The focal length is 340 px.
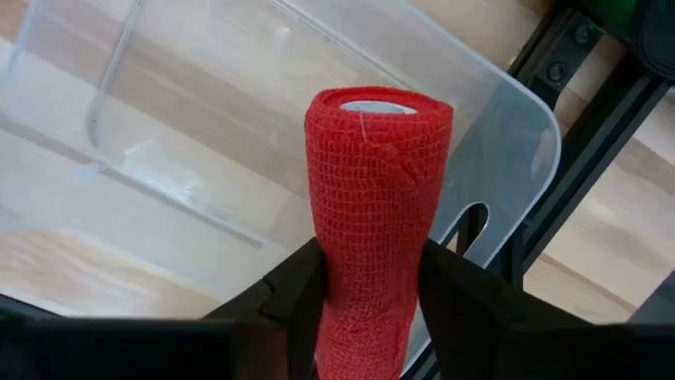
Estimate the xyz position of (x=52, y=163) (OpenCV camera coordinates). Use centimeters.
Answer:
(-16.0, -1.7, 19.0)

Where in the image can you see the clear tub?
(264, 116)

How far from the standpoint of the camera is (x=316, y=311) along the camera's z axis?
87 millimetres

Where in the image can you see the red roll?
(377,190)

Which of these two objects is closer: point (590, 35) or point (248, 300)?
point (248, 300)

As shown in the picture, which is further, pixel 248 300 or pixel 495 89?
pixel 495 89

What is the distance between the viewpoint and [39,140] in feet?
0.610

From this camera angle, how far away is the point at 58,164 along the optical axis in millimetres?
191

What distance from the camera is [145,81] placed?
180 mm

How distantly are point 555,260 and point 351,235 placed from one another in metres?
0.208

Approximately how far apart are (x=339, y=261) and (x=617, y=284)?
0.256 m

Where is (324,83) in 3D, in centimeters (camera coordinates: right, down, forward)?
(-0.8, -6.0, 18.8)

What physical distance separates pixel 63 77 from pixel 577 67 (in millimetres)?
264

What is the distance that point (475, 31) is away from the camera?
187 mm

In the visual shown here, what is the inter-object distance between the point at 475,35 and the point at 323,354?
178 millimetres

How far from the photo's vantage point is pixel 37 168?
0.622 feet

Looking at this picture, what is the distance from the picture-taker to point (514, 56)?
0.194 m

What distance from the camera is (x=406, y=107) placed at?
9.3 cm
